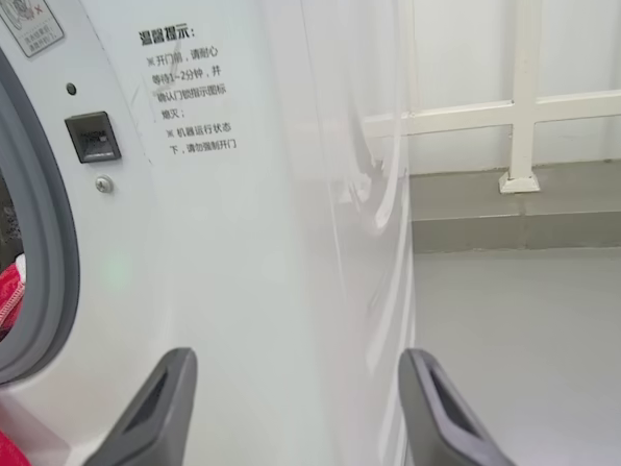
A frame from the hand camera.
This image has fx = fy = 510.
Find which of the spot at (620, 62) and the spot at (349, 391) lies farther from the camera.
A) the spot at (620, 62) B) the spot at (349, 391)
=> A
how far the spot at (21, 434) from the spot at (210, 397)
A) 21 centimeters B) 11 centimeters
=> A
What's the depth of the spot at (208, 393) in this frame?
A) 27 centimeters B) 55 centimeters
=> A
